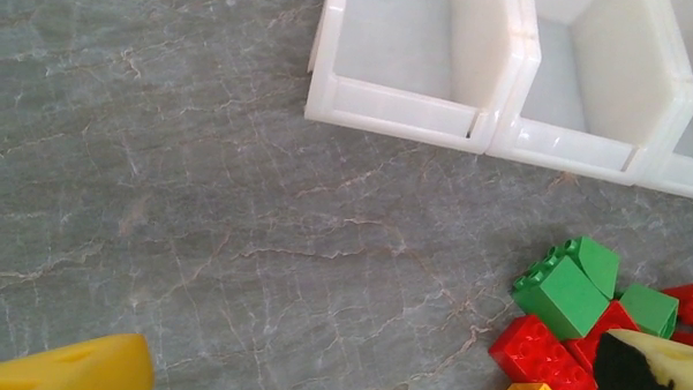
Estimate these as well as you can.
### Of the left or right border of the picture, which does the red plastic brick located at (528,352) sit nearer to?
right

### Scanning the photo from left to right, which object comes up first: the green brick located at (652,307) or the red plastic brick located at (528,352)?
the red plastic brick

